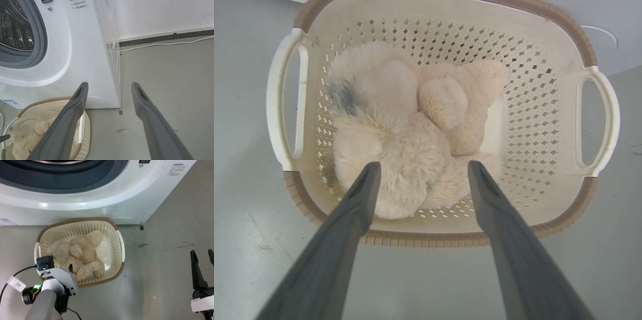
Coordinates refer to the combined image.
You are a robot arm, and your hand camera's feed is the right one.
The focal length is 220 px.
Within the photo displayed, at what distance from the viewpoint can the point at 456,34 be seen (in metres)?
0.253

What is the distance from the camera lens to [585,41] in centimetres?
21.4

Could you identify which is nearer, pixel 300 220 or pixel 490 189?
pixel 490 189

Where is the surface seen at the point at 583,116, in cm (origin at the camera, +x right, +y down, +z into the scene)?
(28.9, -8.2, 39.1)

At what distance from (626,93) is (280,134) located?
56.9 cm

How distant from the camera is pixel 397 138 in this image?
159mm

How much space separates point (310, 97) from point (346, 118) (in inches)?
3.39

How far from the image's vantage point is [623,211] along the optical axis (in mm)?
413

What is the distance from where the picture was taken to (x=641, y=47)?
9.46 inches

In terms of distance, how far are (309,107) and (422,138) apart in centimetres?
10.9

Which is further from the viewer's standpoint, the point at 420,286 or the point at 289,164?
the point at 420,286

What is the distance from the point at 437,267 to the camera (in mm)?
358

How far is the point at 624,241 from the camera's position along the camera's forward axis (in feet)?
1.358

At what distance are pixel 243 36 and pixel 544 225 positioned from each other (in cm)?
46.4

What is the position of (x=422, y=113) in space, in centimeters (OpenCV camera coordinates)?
(-0.5, -4.1, 19.1)

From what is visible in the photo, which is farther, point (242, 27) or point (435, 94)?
point (242, 27)

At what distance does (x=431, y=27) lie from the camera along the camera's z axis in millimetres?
242
